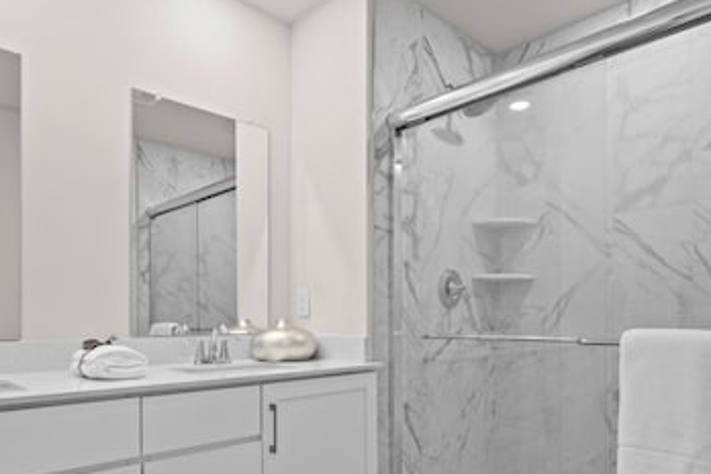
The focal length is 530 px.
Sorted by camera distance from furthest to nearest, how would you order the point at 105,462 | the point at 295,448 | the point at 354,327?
the point at 354,327, the point at 295,448, the point at 105,462

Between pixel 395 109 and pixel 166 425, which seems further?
pixel 395 109

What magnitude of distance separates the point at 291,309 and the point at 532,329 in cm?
106

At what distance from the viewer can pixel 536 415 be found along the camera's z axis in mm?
2189

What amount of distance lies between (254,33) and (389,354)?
1571 millimetres

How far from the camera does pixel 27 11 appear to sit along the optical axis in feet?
6.01

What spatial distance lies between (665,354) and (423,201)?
1.14m

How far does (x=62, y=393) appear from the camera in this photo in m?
1.20

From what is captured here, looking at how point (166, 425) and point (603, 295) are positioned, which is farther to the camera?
point (603, 295)

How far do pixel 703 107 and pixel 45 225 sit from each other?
2355 millimetres

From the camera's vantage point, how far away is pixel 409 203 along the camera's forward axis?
7.68ft

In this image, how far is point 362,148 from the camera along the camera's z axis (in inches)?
87.7

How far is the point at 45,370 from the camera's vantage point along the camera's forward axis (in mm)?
1683

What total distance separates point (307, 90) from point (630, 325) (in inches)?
66.1

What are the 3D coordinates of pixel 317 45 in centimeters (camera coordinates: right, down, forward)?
(-18, -85, 250)

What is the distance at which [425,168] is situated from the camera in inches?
93.4

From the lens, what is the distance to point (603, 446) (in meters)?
1.92

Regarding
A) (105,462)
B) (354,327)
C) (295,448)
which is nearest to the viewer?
(105,462)

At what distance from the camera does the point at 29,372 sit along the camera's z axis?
1.64 metres

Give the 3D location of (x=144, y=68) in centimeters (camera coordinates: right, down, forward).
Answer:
(-82, -64, 210)

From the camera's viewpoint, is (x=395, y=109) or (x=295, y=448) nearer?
(x=295, y=448)

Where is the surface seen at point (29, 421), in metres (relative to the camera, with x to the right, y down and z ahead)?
(-0.75, 0.43, 1.14)

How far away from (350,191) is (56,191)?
1102 mm
